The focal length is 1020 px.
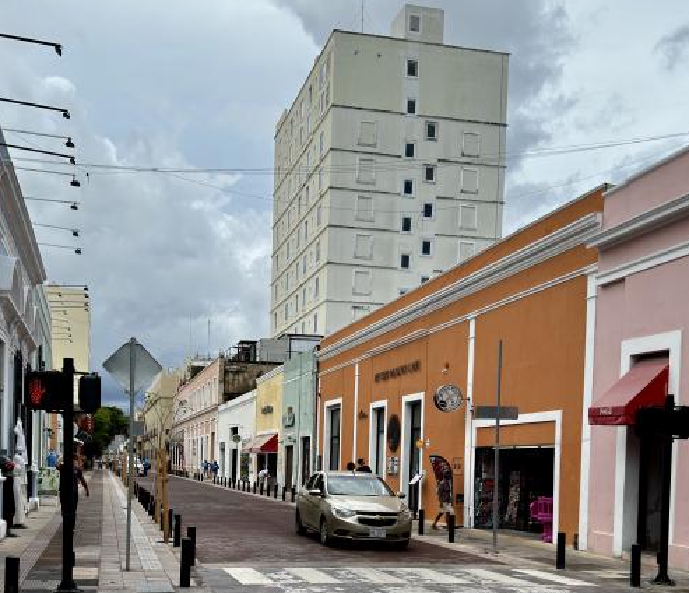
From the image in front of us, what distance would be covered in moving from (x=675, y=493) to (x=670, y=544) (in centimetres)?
89

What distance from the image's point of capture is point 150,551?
57.4ft

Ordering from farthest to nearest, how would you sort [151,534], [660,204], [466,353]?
[466,353] → [151,534] → [660,204]

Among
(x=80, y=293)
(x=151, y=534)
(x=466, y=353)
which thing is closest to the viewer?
(x=151, y=534)

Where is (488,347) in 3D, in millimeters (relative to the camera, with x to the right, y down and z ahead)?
(3649, 1292, 26071)

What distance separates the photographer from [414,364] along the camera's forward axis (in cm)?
3250

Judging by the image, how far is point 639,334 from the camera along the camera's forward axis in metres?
18.5

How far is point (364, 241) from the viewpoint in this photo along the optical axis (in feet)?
219

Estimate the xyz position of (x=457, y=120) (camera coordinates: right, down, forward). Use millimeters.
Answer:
(7494, -11626, 67579)

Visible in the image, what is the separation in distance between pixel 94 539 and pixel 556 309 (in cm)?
1078

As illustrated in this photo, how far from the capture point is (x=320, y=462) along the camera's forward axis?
1737 inches

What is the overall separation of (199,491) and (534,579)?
35.0 meters

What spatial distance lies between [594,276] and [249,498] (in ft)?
83.9

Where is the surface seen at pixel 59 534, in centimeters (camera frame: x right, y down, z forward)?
(-602, 503, 2136)

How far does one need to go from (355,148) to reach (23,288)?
43281 millimetres

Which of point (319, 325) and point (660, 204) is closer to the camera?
point (660, 204)

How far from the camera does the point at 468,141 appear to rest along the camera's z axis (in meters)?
67.8

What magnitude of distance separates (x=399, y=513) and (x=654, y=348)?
5.63m

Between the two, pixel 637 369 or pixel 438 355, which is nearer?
pixel 637 369

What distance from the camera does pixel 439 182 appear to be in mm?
67686

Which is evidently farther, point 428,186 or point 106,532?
point 428,186

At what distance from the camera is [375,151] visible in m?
65.9

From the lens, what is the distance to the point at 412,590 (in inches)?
523
